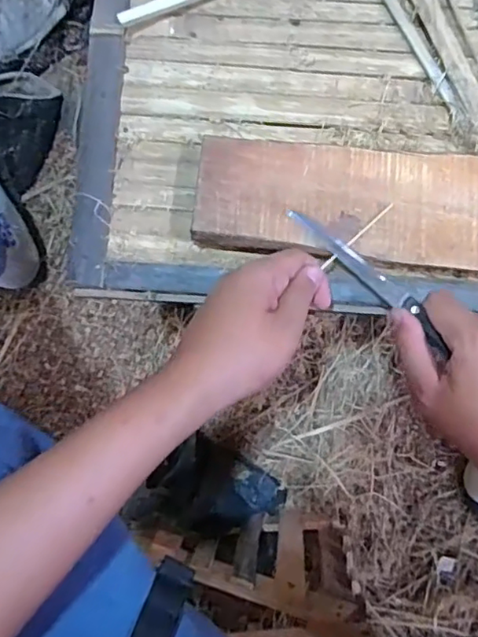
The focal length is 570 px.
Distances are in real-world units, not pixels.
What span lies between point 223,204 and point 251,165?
1.44 inches

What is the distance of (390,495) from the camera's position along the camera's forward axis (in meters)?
0.777

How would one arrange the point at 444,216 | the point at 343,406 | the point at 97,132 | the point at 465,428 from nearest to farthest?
1. the point at 465,428
2. the point at 444,216
3. the point at 97,132
4. the point at 343,406

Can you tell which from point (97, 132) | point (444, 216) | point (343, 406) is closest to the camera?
point (444, 216)

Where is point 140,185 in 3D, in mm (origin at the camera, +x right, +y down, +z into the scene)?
(-79, -111, 465)

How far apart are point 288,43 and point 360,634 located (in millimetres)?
507

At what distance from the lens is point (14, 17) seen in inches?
31.32

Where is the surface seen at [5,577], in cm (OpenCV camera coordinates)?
(-10.6, 11.7, 29.8)

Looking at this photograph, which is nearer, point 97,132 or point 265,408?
point 97,132

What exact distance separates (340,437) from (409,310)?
0.383 m

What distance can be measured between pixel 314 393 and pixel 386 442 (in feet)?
0.377

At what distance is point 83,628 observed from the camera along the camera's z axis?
1.275 feet

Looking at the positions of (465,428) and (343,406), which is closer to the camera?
(465,428)

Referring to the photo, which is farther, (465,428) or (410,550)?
(410,550)

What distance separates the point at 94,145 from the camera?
0.458 meters

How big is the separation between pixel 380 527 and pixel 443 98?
556 millimetres

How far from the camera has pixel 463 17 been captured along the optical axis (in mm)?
431

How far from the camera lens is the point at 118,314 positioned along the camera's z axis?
0.803 metres

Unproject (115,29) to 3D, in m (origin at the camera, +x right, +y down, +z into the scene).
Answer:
(-0.102, -0.240, 0.454)

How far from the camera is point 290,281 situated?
403 mm

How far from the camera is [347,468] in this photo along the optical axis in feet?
2.480

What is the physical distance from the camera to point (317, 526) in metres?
0.780

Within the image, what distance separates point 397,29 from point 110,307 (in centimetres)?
52.8
